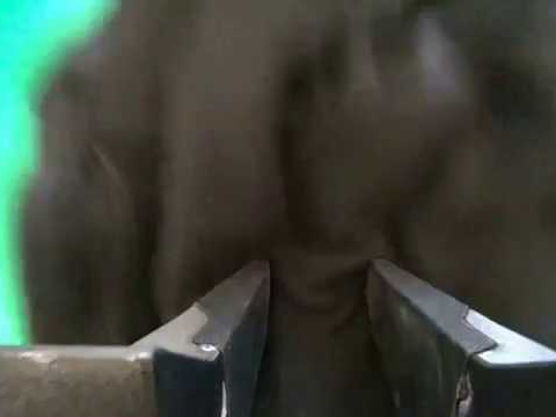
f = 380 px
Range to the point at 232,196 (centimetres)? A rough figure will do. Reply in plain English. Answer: The point at 232,196 sits about 12 cm away.
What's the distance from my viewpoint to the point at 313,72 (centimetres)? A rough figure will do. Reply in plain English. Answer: Its depth is about 13 cm.
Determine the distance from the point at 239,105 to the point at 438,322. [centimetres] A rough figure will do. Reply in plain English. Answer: About 9 cm.
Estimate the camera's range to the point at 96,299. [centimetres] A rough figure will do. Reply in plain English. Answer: That's 12 cm.
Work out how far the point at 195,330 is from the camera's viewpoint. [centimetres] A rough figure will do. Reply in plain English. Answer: Maybe 6 cm.
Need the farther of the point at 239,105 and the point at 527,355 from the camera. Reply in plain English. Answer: That's the point at 239,105.
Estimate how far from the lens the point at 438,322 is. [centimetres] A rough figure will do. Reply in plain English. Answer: It's 7 cm away.
